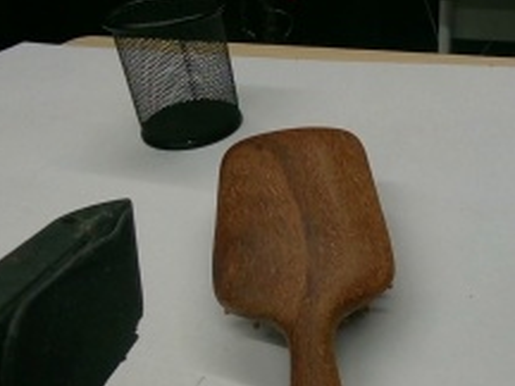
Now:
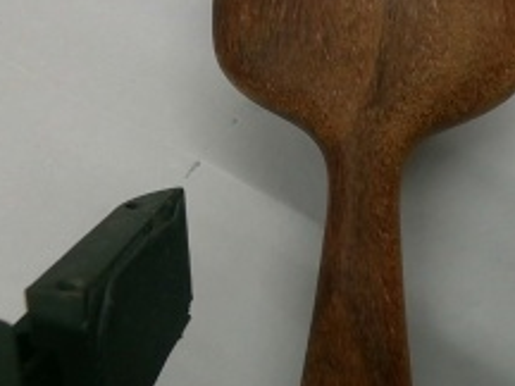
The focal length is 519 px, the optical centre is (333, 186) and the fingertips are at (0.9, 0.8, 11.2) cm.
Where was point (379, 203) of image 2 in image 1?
[320, 348]
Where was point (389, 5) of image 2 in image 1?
[309, 249]
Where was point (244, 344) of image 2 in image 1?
out of view
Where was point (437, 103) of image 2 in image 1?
[343, 290]
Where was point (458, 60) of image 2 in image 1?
[351, 268]
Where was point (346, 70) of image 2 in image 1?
[290, 282]
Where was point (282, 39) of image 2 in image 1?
[253, 275]
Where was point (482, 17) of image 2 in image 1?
[360, 248]
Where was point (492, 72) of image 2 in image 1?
[371, 272]
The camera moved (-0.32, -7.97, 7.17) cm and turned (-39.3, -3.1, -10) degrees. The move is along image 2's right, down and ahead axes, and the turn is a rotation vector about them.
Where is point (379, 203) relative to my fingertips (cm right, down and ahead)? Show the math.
In image 1: (320, 348)
Lens distortion: small
Without the rotation = (320, 348) rotated by (39.3, 3.1, 10) degrees = (353, -24)
Shift in y = -24 - 203 = -227 px
Pixels from centre = -24 - 186 = -210 px
Depth = (focal length × move down - pixels from centre × move ahead) / shift = (519 × (-7.97) - (-210) × 7.17) / (-227) = (-4136.43 - (-1505.7)) / (-227) = -2630.73 / (-227) = 11.6 cm
Right of the camera = (x - centre x) × depth / focal length = (379 - 333) × 11.6 / 519 = 1.0 cm
Down from the camera = (y - centre y) × depth / focal length = (203 - 186) × 11.6 / 519 = 0.4 cm
From the fingertips = (right, down, depth) - fingertips = (1.0, 0.4, 11.6) - (0.9, 0.8, 11.2) = (0.1, -0.4, 0.4) cm
Would closing now pinch that exact spot? yes
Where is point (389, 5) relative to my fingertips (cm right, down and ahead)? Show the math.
In image 1: (309, 249)
Lens distortion: small
Without the rotation = (309, 249) rotated by (39.3, 3.1, 10) degrees = (360, -145)
Shift in y = -145 - 5 = -150 px
Pixels from centre = -145 - 186 = -331 px
Depth = (focal length × move down - pixels from centre × move ahead) / shift = (519 × (-7.97) - (-331) × 7.17) / (-150) = (-4136.43 - (-2373.27)) / (-150) = -1763.16 / (-150) = 11.8 cm
Right of the camera = (x - centre x) × depth / focal length = (389 - 333) × 11.8 / 519 = 1.3 cm
Down from the camera = (y - centre y) × depth / focal length = (5 - 186) × 11.8 / 519 = -4.1 cm
From the fingertips = (right, down, depth) - fingertips = (1.3, -4.1, 11.8) - (0.9, 0.8, 11.2) = (0.4, -4.9, 0.6) cm
Would closing now pinch that exact spot? no
